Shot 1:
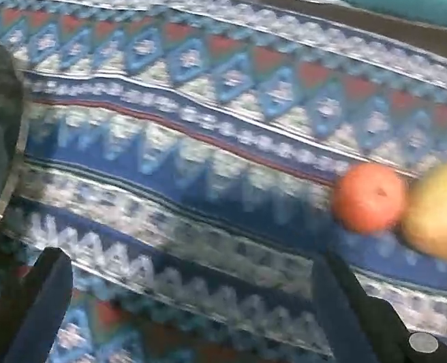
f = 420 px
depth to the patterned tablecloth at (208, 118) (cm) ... 28.8
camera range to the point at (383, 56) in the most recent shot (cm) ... 29.4
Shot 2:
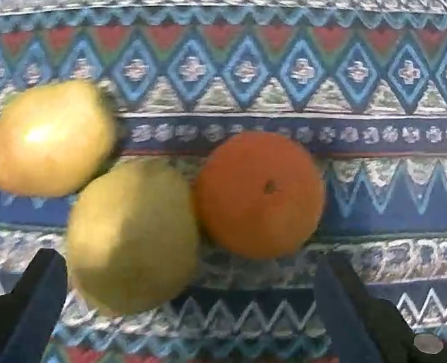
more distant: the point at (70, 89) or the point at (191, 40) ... point at (191, 40)
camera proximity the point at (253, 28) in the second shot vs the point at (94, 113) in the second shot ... point at (94, 113) in the second shot
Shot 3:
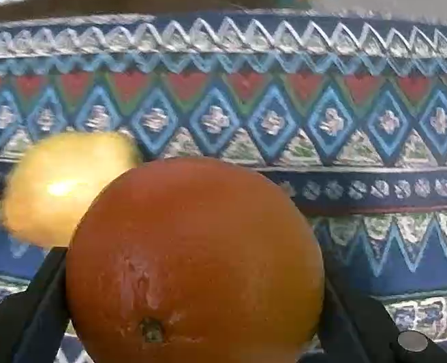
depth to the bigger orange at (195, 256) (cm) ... 8.7
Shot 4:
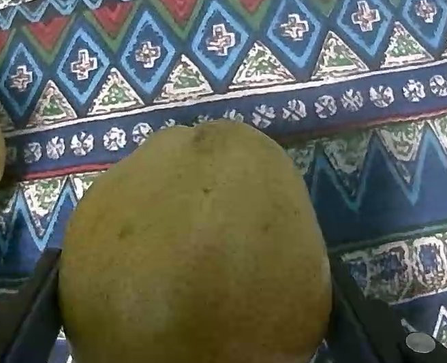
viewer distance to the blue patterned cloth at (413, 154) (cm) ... 17.5
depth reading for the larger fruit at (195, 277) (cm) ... 8.4
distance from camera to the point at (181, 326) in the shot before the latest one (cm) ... 8.5
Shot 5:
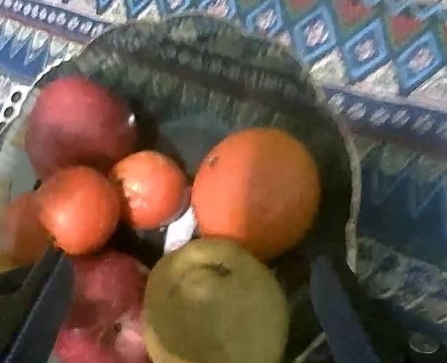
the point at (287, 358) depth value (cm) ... 16.7
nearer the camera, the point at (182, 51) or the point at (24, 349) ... point at (24, 349)
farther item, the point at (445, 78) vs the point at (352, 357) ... point at (445, 78)
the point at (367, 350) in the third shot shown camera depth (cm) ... 7.8
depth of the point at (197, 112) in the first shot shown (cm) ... 28.8
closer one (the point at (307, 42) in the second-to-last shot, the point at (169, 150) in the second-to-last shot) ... point at (169, 150) in the second-to-last shot
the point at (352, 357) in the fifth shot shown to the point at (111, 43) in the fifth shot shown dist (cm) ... 23.6
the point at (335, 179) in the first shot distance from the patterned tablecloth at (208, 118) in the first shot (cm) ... 9.8
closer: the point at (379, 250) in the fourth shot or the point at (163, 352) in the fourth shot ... point at (163, 352) in the fourth shot
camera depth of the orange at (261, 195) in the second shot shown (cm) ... 19.5
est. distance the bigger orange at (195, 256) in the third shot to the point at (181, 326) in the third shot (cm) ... 1.5
